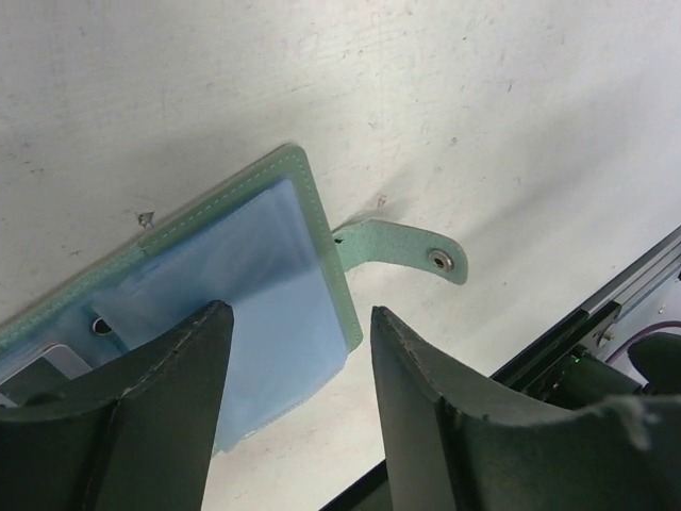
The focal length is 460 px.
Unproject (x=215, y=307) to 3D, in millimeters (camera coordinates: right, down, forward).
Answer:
(-38, 16, 138)

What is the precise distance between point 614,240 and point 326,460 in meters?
0.301

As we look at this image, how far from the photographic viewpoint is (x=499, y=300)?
30.4cm

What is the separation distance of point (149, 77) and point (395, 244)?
0.352 ft

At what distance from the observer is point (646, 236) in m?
0.449

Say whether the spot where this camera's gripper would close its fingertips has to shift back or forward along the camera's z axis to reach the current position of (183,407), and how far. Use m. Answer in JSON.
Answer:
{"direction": "back", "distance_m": 0.049}

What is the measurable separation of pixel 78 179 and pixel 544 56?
202 millimetres

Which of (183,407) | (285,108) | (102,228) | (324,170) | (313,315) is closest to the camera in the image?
(183,407)

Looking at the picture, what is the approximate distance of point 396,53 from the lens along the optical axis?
0.159 meters

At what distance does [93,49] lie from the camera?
0.101 m

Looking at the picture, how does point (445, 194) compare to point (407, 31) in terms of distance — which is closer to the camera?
point (407, 31)

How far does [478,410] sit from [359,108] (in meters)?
0.117

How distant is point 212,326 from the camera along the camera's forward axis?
127 millimetres

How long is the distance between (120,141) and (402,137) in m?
0.104

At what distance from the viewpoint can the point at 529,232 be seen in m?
0.286

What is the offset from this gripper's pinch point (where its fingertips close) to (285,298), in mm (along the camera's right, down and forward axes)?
(-7, -3, 19)

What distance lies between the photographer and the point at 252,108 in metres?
0.133

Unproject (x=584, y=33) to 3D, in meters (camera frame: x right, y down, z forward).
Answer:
(0.117, -0.107, 0.227)

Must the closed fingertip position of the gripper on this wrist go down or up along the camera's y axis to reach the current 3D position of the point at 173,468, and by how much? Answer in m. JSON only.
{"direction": "down", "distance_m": 0.026}

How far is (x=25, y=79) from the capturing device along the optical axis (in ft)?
0.313

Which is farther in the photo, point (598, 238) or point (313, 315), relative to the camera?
point (598, 238)

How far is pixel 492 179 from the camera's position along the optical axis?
0.232 meters

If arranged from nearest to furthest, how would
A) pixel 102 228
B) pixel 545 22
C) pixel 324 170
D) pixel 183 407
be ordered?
pixel 183 407 < pixel 102 228 < pixel 324 170 < pixel 545 22

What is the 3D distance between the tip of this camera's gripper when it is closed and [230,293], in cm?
2.4

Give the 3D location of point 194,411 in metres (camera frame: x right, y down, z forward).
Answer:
(-0.036, 0.038, 0.109)

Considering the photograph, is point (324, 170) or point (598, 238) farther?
point (598, 238)

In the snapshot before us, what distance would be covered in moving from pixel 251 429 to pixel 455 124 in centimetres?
15.1
